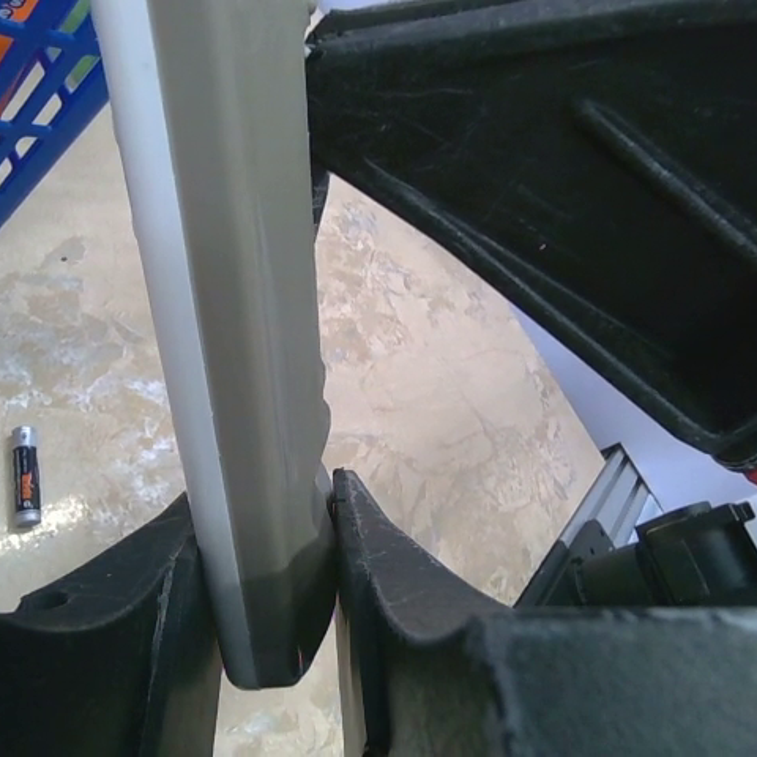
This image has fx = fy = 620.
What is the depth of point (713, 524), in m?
0.42
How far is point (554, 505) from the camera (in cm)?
57.7
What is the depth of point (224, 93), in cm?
6.5
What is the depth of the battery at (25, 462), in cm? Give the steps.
Actual size ≈ 4.3 cm
Edges: (25, 426), (27, 527)
Apparent size = √((27 − 25)² + (527 − 426)²) = 101 px
Distance from the camera = focal length × actual size / apparent size = 620 × 4.3 / 101 = 26.4 cm
